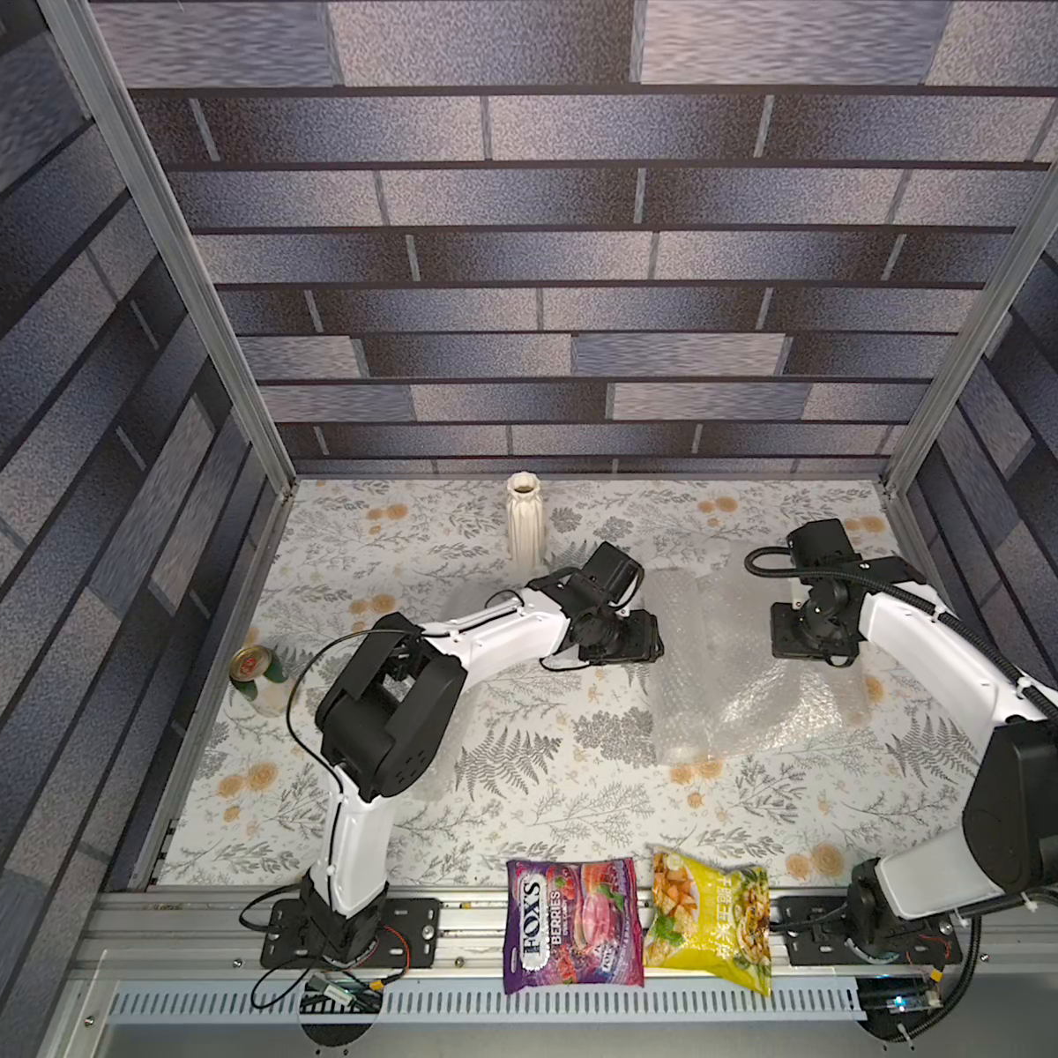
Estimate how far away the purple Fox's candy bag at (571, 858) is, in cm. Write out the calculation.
True span ≈ 15.8 cm
Endpoints: (507, 859), (635, 858)
Span in the image = √((635 - 507)² + (859 - 858)²) = 128 px
Focal length ≈ 640 px
Distance from the camera = focal length · true span / span in the image = 640 · 15.8 / 128 = 79.0 cm
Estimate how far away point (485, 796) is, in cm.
86.1
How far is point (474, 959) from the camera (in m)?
0.75
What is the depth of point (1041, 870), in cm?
44.0
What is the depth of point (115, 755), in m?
0.80
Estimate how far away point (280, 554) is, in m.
1.13
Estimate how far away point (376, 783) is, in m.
0.51
